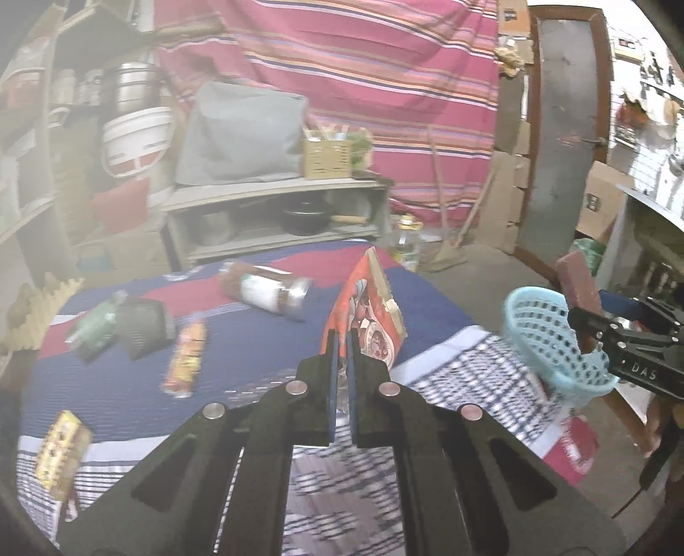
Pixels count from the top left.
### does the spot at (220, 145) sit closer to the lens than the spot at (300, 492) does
No.

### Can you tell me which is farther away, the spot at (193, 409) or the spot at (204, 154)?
The spot at (204, 154).

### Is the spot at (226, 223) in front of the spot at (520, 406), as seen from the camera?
No.

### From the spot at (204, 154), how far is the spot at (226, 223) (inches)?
About 10.5 in.

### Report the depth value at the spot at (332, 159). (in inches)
About 32.1 in.

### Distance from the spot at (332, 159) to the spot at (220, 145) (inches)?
About 14.9 in.

